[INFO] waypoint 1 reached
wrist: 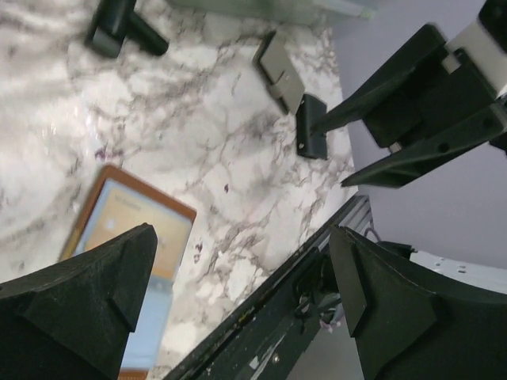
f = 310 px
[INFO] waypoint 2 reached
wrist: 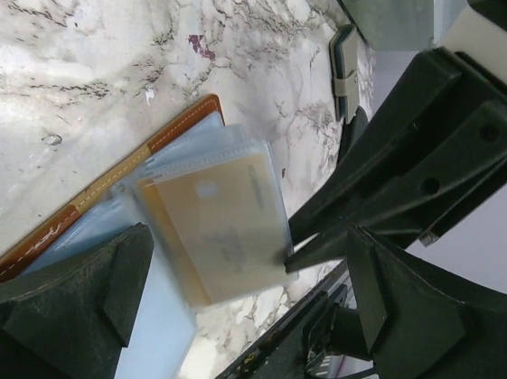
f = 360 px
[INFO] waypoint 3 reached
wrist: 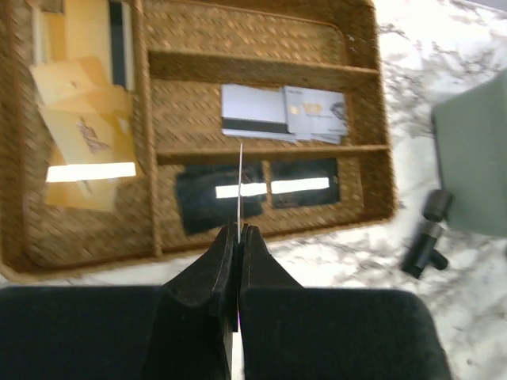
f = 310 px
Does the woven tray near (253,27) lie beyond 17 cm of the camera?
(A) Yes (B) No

A

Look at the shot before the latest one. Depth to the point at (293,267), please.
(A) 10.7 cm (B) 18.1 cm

B

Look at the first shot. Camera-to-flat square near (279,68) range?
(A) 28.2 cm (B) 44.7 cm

B

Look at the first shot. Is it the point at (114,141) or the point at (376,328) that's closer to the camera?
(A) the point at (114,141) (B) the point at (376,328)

B

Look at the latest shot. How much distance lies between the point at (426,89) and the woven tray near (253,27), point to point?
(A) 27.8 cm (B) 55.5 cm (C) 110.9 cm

A

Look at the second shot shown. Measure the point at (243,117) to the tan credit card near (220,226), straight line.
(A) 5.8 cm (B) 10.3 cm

B

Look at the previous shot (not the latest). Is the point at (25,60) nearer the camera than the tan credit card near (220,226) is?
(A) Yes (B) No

A

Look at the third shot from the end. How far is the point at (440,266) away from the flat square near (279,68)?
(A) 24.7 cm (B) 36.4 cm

B

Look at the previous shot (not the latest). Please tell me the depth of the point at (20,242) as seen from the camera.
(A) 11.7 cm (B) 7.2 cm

A

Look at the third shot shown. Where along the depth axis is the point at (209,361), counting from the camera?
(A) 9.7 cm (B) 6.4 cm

B

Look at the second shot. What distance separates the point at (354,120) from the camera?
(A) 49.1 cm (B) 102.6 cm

A

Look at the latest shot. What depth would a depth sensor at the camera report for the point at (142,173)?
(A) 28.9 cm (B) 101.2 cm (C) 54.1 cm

A

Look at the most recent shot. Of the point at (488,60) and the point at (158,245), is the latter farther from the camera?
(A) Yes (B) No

B

